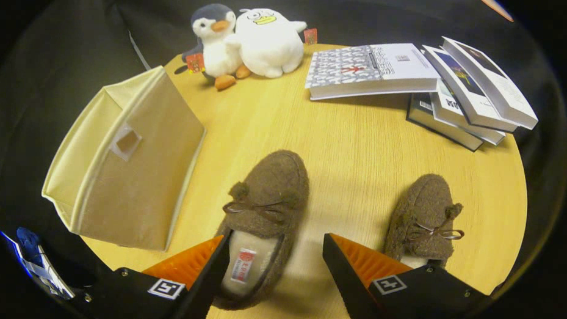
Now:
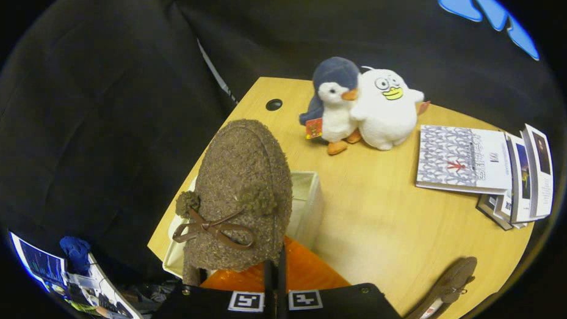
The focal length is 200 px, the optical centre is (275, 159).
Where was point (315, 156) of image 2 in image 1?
[206, 95]
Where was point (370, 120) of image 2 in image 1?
[245, 44]
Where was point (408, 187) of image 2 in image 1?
[301, 103]
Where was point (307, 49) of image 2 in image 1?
hidden
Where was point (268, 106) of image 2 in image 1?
[176, 72]
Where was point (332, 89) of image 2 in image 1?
[201, 23]
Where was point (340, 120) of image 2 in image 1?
[218, 51]
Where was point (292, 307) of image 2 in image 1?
on the gripper
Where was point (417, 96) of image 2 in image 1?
[298, 25]
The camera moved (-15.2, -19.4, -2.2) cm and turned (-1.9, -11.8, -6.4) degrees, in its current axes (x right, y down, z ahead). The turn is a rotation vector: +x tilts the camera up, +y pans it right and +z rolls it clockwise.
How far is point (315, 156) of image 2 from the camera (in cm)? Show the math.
Match in image 1: (206, 95)
Lens distortion: too large to triangulate
Depth by eye ≈ 47.9 cm
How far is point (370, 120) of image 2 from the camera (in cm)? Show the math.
Match in image 1: (245, 44)
Lens distortion: too large to triangulate
Depth by eye ≈ 36.6 cm
